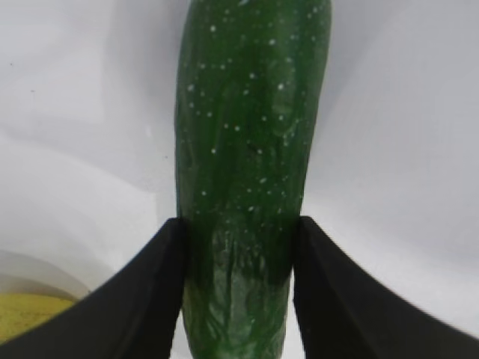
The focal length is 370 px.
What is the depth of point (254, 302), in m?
0.110
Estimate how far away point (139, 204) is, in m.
0.149
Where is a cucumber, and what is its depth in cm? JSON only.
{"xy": [253, 55], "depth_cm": 9.1}
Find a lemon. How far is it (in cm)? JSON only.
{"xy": [24, 312], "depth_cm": 15.4}
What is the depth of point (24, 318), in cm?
15.2
